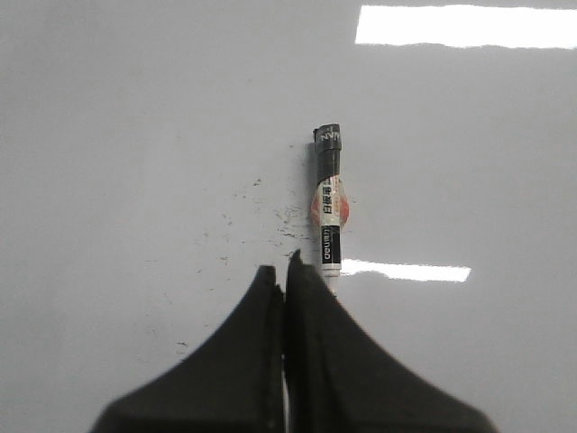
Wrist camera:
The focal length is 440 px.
Operator: Find the depth of the surface at (87, 409). (Unit: centimetres) Just the number.
Robot: 32.2
Operator: How far from the camera would you say the whiteboard at (135, 135) is? (Unit: centimetres) Just the number.
Robot: 37.2
Operator: What's the camera's distance to the black-capped marker at (329, 207)? (Unit: centimetres) Just the number.
Robot: 32.9
Operator: How much distance separates the camera from the surface at (549, 222)? (Unit: centimetres) Just the number.
Robot: 35.4
Operator: I'd like to know the distance between the surface at (385, 160) and the surface at (360, 346). (Unit: centimetres) Just the number.
Robot: 29.8
Operator: camera to the surface at (451, 245) distance pls
(Unit: centimetres) Just the number.
Robot: 35.0
